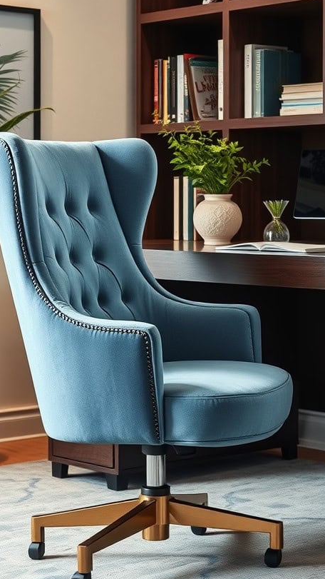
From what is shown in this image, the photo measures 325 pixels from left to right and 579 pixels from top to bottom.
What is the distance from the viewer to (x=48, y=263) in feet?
7.99

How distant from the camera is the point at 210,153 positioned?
350 cm

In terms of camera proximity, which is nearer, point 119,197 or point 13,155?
point 13,155

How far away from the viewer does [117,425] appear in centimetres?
224

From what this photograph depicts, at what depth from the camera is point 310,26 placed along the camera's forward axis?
3.97 metres

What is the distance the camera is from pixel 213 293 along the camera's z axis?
3661mm

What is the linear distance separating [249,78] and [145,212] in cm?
114

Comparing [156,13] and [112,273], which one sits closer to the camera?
[112,273]

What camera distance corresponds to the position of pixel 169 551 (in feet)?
8.34

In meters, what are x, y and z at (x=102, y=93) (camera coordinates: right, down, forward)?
(-0.23, -0.76, 4.14)

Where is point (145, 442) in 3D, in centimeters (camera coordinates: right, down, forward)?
(-4, 32, 225)

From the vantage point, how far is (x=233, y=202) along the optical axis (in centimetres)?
369

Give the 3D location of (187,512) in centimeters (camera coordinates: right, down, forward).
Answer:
(6, 51, 244)

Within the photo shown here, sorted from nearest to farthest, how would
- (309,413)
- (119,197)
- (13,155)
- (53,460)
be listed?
(13,155) < (119,197) < (53,460) < (309,413)

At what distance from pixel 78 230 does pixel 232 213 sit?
98cm

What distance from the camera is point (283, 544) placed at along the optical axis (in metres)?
2.47

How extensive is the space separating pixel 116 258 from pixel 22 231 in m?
0.43

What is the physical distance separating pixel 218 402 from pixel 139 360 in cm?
19

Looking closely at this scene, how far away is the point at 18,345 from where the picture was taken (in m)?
3.94

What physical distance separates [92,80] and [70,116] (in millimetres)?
174

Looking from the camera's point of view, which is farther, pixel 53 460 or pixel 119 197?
pixel 53 460

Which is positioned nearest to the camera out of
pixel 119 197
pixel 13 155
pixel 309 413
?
pixel 13 155

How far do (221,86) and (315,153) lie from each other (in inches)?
20.4
